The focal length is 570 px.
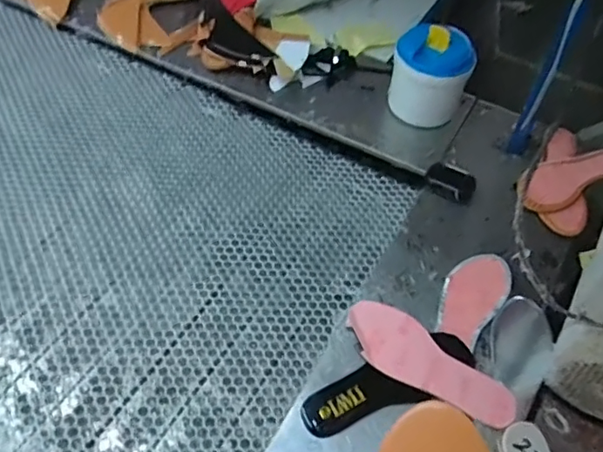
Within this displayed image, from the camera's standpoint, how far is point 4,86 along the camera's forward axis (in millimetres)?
1116

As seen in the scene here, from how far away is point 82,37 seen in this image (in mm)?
1183

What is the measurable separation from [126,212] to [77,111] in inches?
10.64

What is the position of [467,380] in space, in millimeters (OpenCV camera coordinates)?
(216, 201, 736)

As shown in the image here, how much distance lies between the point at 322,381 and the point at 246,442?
12.0 cm

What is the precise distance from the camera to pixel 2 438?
2.281 ft

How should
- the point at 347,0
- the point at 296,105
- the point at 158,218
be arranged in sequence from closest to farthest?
1. the point at 158,218
2. the point at 296,105
3. the point at 347,0

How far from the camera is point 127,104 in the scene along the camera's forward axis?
108.2 centimetres

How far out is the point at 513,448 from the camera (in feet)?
2.24

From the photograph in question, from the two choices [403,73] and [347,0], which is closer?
[403,73]

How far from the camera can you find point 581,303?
2.196 feet

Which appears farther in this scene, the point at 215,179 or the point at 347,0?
the point at 347,0

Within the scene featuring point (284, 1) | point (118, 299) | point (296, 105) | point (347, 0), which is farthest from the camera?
point (347, 0)

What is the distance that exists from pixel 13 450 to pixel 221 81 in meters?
0.70

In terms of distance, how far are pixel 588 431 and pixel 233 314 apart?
0.50 meters

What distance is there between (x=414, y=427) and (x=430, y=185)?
2.017 ft

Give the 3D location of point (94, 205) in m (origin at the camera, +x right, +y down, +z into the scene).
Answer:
(-0.329, -0.033, 0.928)

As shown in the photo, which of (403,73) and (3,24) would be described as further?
(3,24)

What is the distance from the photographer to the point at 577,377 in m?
0.69

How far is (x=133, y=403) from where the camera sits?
72.9cm

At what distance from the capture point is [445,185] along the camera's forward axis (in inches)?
36.09

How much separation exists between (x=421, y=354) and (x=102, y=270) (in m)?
0.47

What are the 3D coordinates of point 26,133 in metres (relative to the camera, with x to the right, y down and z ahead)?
(-0.482, -0.162, 1.031)
